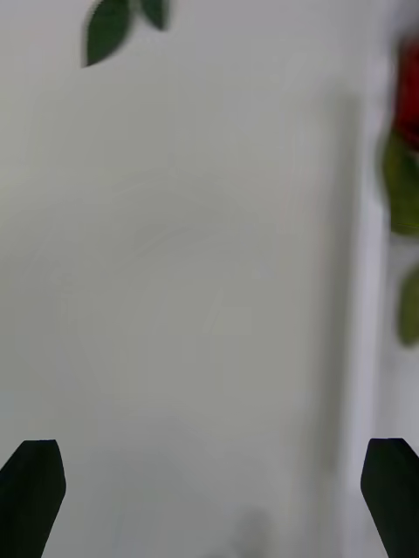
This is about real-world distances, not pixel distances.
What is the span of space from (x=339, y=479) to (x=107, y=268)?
0.260 meters

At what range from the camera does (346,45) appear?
261mm

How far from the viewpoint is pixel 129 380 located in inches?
12.38

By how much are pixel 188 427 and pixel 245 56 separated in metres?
0.322

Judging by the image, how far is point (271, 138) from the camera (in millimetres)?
279

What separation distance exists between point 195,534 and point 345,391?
174mm

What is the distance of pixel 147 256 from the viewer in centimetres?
31.6

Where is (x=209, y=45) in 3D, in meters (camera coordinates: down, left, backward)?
(-0.212, -0.004, -0.307)

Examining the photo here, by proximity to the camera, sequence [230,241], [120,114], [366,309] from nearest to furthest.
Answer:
[366,309], [230,241], [120,114]

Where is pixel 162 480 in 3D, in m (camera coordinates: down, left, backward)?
(0.174, 0.037, -0.295)

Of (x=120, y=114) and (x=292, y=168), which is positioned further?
(x=120, y=114)

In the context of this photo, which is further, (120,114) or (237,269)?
(120,114)

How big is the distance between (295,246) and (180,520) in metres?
0.247

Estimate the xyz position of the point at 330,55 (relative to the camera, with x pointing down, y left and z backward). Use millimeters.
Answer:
(-176, -98, -265)

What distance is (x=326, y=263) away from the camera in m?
0.255

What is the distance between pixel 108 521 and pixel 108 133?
1.224 ft

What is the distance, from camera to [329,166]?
0.259 metres

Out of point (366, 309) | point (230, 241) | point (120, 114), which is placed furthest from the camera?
point (120, 114)

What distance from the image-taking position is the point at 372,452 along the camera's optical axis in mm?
96

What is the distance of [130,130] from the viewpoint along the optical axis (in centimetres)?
33.4

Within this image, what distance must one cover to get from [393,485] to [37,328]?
0.358 meters

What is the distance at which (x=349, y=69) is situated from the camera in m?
0.259
